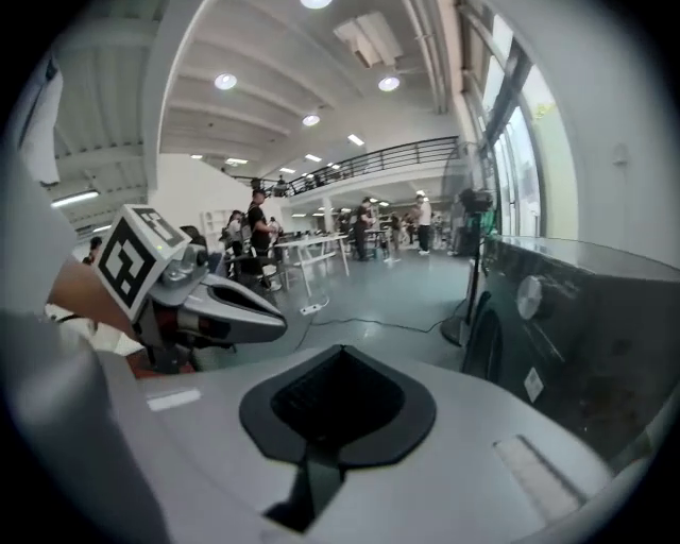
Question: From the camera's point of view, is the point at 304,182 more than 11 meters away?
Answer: no

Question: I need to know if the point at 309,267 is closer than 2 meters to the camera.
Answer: no

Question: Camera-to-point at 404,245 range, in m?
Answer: 4.94 meters

